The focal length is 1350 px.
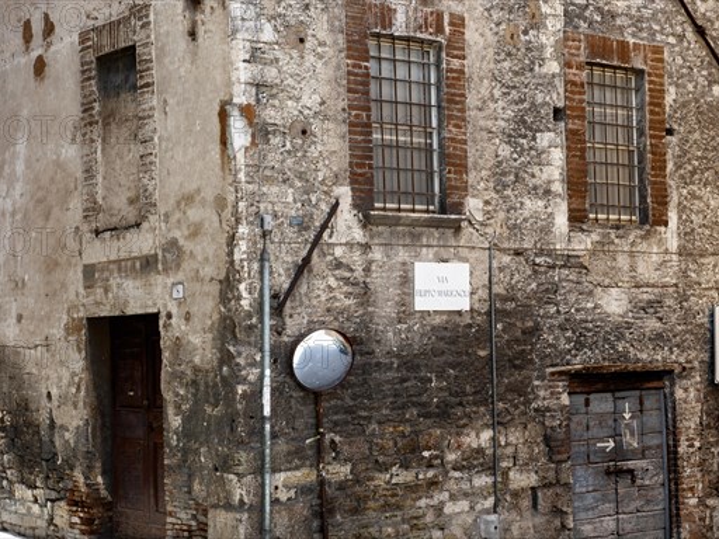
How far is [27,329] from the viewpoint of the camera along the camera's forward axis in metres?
13.3

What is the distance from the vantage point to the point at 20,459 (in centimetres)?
1344

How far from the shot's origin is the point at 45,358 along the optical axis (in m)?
13.0

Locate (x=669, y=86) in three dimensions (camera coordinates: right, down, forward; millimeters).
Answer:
(3062, -1812, 13315)

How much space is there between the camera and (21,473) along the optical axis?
13.4 metres

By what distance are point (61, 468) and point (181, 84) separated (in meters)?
4.00

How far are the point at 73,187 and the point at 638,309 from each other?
18.0 ft

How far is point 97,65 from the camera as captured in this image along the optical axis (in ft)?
40.4

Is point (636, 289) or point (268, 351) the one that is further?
point (636, 289)

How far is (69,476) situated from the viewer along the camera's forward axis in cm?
1263

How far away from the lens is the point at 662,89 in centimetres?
1321

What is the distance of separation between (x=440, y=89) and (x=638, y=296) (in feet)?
9.71

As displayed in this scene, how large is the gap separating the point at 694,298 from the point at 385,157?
3.82 meters

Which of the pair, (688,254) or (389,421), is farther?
(688,254)

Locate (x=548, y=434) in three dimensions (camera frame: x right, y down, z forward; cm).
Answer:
(173, 151, 1232)

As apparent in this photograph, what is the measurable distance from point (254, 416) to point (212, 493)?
0.77 m

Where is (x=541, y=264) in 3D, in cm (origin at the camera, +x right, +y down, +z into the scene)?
(166, -4, 1233)

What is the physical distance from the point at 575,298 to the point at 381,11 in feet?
10.7

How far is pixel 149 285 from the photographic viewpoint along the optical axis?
1155cm

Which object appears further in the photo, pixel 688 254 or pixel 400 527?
pixel 688 254

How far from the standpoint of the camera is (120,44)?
11900 mm
